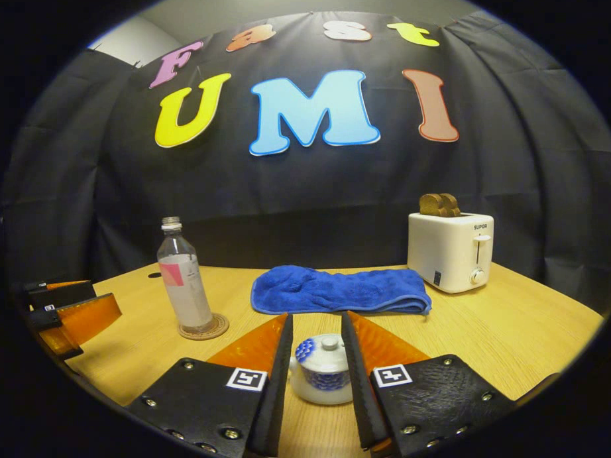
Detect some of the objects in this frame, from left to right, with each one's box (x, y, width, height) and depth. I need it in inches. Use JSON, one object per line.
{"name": "yellow letter", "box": [155, 73, 76, 75], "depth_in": 23.0}
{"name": "clear plastic bottle", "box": [157, 217, 58, 116], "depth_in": 9.2}
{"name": "blue letter", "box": [249, 70, 132, 86], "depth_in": 21.6}
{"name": "blue towel", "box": [251, 265, 180, 50], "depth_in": 15.4}
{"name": "white blue porcelain teapot", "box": [289, 333, 63, 71], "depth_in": 4.3}
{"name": "orange letter", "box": [402, 69, 57, 73], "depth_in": 21.4}
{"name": "white toaster", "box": [407, 213, 87, 80], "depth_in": 12.5}

